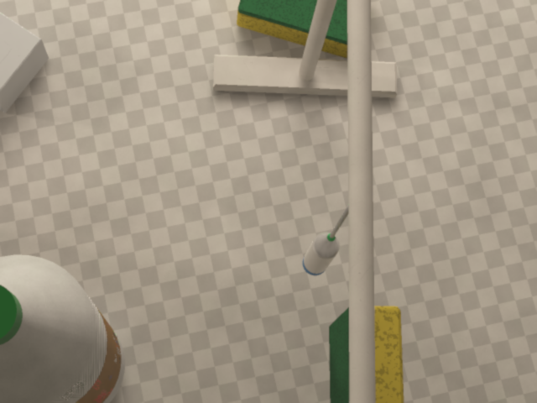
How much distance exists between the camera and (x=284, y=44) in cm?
84.4

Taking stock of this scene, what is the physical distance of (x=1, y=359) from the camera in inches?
19.24

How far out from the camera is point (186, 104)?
2.702ft

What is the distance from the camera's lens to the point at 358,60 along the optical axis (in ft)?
1.711

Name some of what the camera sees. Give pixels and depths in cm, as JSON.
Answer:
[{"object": "marker", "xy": [320, 253], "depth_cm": 65.0}]

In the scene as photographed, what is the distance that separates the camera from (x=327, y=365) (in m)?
0.776

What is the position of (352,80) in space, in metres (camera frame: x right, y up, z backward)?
(0.046, 0.066, -0.520)

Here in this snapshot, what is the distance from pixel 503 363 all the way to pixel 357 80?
1.195ft

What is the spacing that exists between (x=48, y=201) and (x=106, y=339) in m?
0.220

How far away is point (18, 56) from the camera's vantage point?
0.781 meters

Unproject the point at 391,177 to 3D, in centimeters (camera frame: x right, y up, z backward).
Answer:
(10.6, 2.1, -82.0)

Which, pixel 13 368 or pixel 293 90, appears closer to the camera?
pixel 13 368

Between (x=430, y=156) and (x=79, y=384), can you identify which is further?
(x=430, y=156)

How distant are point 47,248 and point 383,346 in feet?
1.184

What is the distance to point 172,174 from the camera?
807mm

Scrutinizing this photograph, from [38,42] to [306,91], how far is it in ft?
0.752

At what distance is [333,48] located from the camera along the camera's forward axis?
32.70 inches

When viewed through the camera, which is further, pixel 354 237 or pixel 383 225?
pixel 383 225
